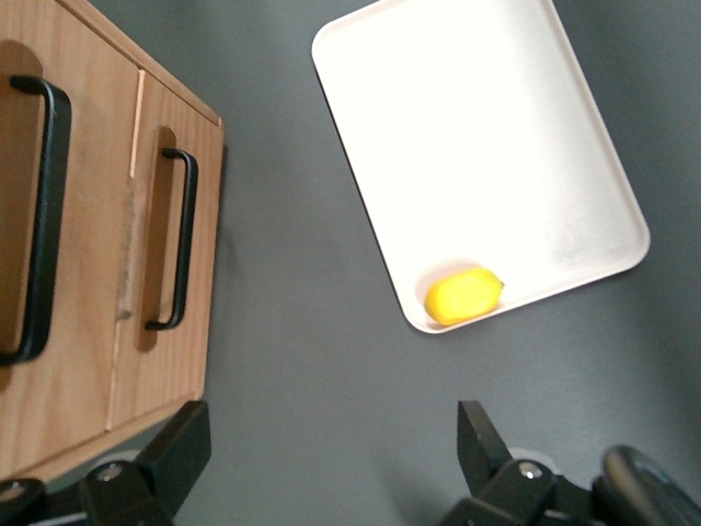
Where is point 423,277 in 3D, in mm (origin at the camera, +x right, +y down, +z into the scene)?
(75, 16, 472)

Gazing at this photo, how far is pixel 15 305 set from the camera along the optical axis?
0.808 feet

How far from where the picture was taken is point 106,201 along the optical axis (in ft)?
1.068

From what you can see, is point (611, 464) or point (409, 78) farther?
point (409, 78)

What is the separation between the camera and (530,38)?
1.524 ft

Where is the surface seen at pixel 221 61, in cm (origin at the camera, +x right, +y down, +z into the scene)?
(-16.7, -25.1, 52.3)

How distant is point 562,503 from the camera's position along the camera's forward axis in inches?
3.57

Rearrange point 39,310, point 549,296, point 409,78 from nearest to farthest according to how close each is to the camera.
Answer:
1. point 39,310
2. point 549,296
3. point 409,78

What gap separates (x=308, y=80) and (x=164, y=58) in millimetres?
195

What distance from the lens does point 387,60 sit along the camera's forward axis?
48.8 cm

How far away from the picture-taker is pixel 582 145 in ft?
1.483

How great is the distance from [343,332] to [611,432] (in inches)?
11.95

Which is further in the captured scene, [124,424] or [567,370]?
[567,370]

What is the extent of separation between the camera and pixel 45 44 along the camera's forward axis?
267mm

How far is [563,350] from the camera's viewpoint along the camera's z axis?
0.450 metres

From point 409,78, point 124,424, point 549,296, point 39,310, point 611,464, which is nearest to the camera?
point 611,464

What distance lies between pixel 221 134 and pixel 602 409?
1.719 ft

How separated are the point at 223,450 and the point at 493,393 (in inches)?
12.72

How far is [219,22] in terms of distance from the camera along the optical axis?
0.525m

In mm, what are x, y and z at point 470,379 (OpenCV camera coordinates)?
(126, 128, 464)

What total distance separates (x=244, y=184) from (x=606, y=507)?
1.600 feet

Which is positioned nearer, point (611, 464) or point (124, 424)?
point (611, 464)

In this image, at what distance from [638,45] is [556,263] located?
25.0cm
